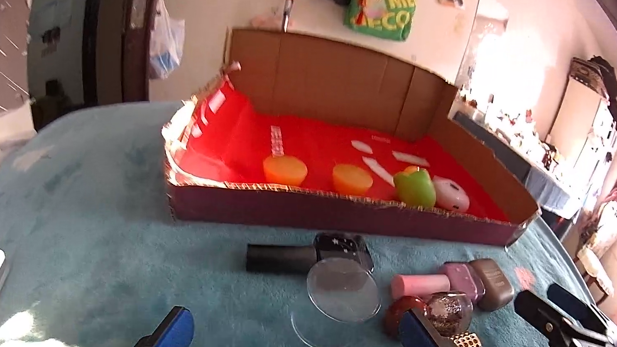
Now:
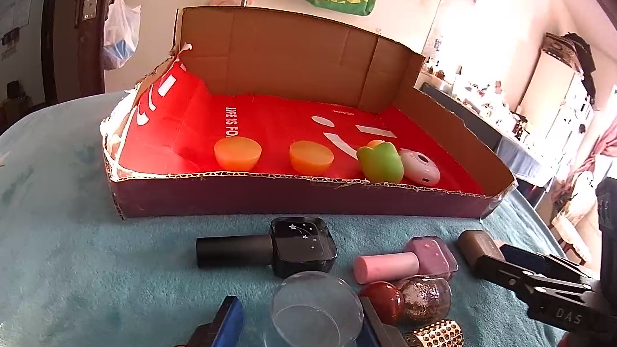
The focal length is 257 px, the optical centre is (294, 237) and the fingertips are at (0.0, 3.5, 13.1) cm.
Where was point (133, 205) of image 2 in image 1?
[186, 208]
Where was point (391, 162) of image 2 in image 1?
[425, 189]
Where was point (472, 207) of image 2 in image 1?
[498, 235]
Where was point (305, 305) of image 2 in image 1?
[341, 312]
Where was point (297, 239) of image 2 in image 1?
[338, 253]
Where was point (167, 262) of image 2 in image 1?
[215, 263]
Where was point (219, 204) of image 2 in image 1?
[266, 216]
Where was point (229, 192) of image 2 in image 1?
[277, 205]
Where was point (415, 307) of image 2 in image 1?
[438, 319]
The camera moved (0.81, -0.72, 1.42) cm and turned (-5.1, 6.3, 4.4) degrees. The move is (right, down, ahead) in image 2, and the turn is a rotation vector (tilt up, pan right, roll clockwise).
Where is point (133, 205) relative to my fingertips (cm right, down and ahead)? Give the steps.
Match in image 1: (186, 208)
Lens distortion: too large to triangulate
Estimated depth: about 13.3 cm
Right of the camera: about -9.8 cm
Down from the camera: about -2.0 cm
From the fingertips = (right, down, depth) - fingertips = (-9.8, -2.0, 13.3) - (0.0, 3.5, 13.1) = (-9.8, -5.5, 0.2) cm
Between the fingers? no
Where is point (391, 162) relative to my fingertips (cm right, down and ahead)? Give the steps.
Match in image 1: (425, 189)
Lens distortion: too large to triangulate
Estimated depth: about 20.3 cm
Right of the camera: about 8.3 cm
Down from the camera: about -6.4 cm
From the fingertips = (right, down, depth) - fingertips = (8.3, -6.4, 20.3) - (0.0, 3.5, 13.1) = (8.3, -9.9, 7.2) cm
Between the fingers? no
